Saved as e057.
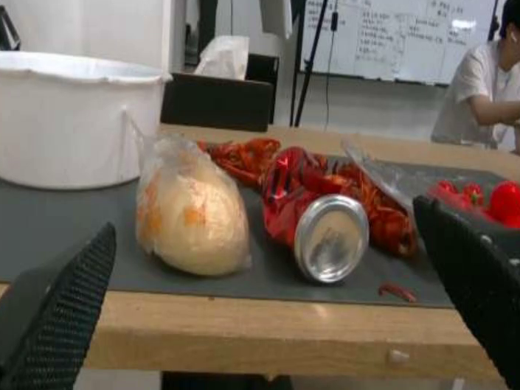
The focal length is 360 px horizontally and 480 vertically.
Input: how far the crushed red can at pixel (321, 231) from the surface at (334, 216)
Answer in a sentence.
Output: The surface at (334, 216) lies at a distance from the crushed red can at pixel (321, 231) of about 0.01 meters.
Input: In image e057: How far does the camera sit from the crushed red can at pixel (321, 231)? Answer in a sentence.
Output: Relative to the camera, the crushed red can at pixel (321, 231) sits at a depth of 0.25 meters.
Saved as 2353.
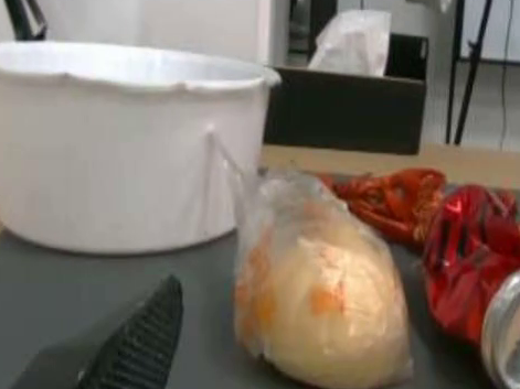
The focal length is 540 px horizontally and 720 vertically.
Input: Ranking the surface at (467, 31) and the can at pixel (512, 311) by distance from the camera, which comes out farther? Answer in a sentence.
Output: As for the surface at (467, 31) and the can at pixel (512, 311), the farther away is the surface at (467, 31).
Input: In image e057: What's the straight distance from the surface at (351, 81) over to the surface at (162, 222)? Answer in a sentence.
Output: The vector from the surface at (351, 81) to the surface at (162, 222) has a length of 2.78 meters.
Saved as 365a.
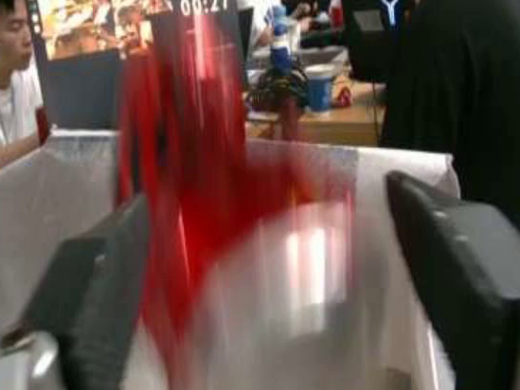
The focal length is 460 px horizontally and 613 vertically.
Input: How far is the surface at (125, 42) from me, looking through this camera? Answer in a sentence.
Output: From the viewpoint of this photo, the surface at (125, 42) is 1.24 meters away.
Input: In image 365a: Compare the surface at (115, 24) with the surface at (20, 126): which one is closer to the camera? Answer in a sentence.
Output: Between the surface at (115, 24) and the surface at (20, 126), the one closer to the camera is the surface at (115, 24).
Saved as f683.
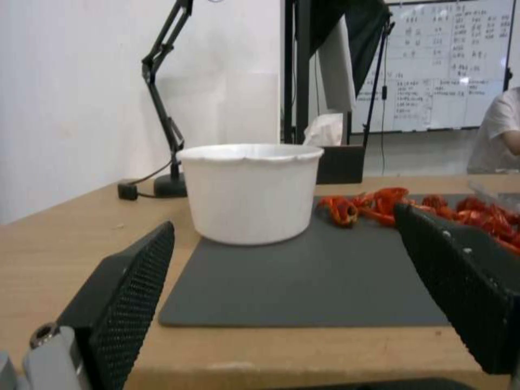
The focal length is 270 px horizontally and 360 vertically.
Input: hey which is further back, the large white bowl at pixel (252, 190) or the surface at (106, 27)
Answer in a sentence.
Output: For the large white bowl at pixel (252, 190) versus the surface at (106, 27), the deeper object is the surface at (106, 27).
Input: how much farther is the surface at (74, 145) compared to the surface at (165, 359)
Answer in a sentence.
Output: The surface at (74, 145) sits deeper in the scene than the surface at (165, 359), by 0.60 meters.
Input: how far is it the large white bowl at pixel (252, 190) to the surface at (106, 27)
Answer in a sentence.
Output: distance from the large white bowl at pixel (252, 190) to the surface at (106, 27) is roughly 0.68 meters
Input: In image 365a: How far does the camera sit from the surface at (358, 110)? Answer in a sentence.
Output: The z-distance from the camera to the surface at (358, 110) is 1.38 meters.
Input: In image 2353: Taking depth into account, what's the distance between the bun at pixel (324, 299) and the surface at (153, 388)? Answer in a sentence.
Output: The straight-line distance between the bun at pixel (324, 299) and the surface at (153, 388) is 0.12 meters.
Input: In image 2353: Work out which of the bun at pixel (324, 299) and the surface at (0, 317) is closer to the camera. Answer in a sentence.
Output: In the comparison between the bun at pixel (324, 299) and the surface at (0, 317), the closer to the camera is the bun at pixel (324, 299).
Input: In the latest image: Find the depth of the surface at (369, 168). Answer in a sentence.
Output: The camera depth at the surface at (369, 168) is 2.71 meters.
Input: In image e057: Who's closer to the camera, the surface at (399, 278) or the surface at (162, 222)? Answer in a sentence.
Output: Of the surface at (399, 278) and the surface at (162, 222), the one in front from the camera's view is the surface at (162, 222).
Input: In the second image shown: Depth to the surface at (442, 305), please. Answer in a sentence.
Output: The estimated depth of the surface at (442, 305) from the camera is 0.27 meters.
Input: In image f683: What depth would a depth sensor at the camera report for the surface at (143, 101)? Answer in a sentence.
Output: The surface at (143, 101) sits 0.76 meters from the camera.
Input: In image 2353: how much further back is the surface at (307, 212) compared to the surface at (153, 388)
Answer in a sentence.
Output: The additional distance from the camera to the surface at (307, 212), beyond the surface at (153, 388), is 0.14 meters.
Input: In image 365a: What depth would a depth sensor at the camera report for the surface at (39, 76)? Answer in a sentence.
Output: Relative to the camera, the surface at (39, 76) sits at a depth of 1.14 meters.
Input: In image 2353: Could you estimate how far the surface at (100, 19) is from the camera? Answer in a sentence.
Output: The distance between the lens and the surface at (100, 19) is 0.81 meters.
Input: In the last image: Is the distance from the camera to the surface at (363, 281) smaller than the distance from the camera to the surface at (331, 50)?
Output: Yes
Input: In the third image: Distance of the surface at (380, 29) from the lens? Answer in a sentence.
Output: The image puts the surface at (380, 29) at a depth of 1.38 meters.
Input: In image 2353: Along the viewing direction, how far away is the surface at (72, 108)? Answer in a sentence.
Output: The distance between the lens and the surface at (72, 108) is 0.33 meters.
